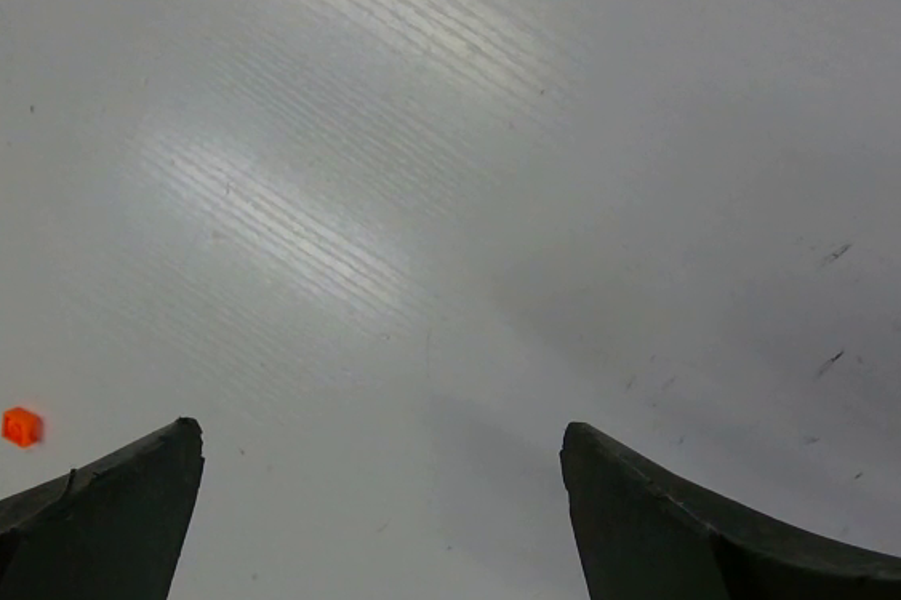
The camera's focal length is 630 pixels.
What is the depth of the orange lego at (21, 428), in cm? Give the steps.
Physical size: about 2.0 cm
Opposite edges: (2, 428), (42, 428)
Size in the image = 42 - 2 = 40 px
Depth = focal length * physical size / size in the image = 630 * 2.0 / 40 = 31.5 cm
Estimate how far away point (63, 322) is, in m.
0.312
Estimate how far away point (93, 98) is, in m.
0.274
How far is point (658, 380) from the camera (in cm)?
23.1
